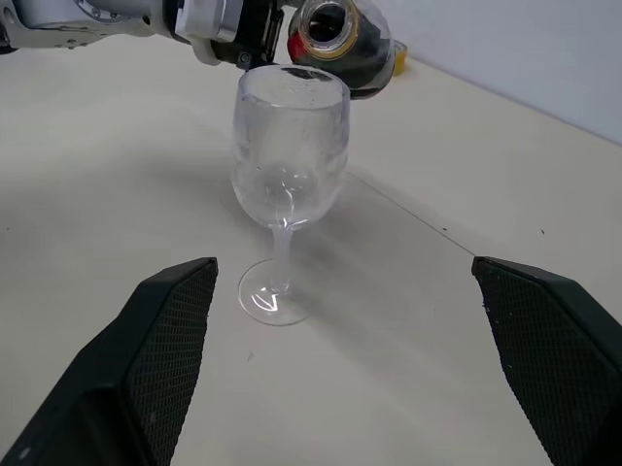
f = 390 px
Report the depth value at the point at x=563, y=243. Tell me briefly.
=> About 38.4 centimetres from the camera.
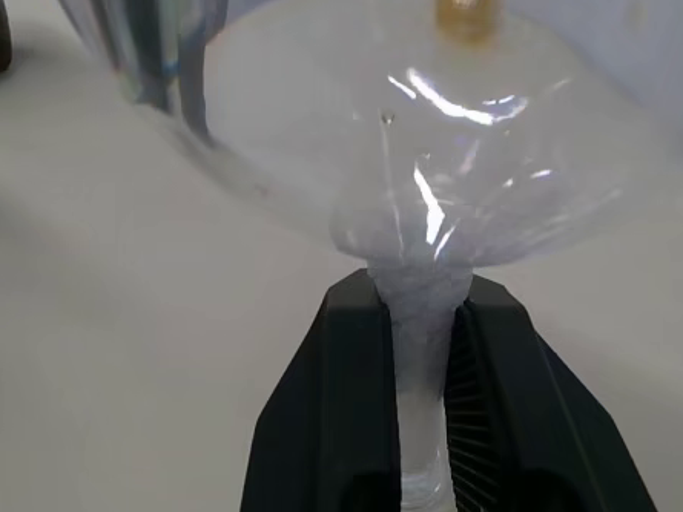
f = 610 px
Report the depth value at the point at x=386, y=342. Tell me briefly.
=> About 7.4 centimetres from the camera.
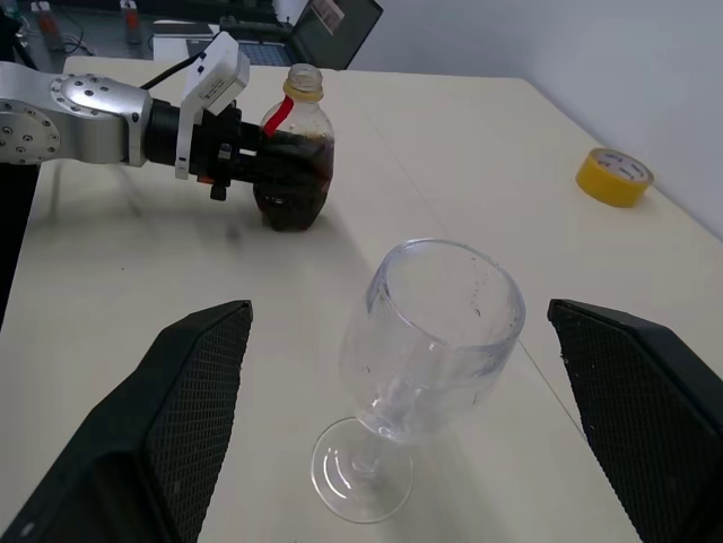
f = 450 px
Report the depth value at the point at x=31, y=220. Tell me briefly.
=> About 35.7 centimetres from the camera.
